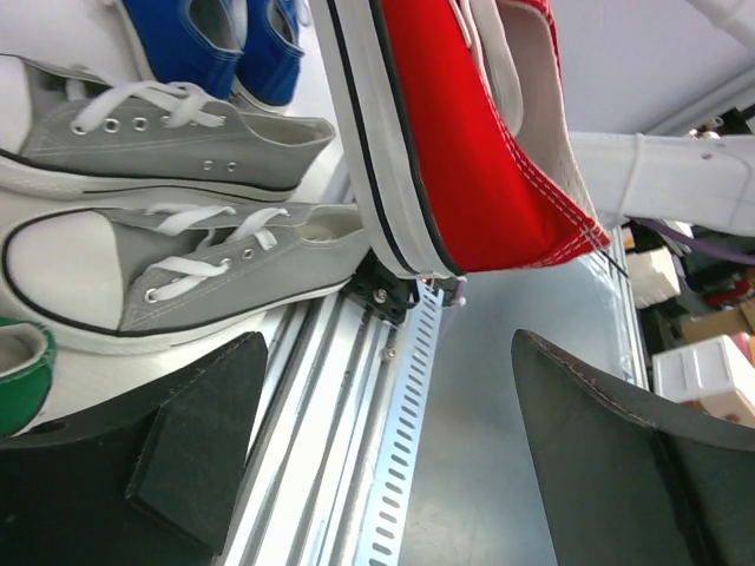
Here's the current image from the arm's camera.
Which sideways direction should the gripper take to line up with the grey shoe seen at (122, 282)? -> left
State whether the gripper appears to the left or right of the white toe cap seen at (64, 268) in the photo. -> right
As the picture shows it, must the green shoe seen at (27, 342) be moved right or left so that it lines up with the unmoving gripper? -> right
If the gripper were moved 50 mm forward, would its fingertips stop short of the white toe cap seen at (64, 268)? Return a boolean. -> true
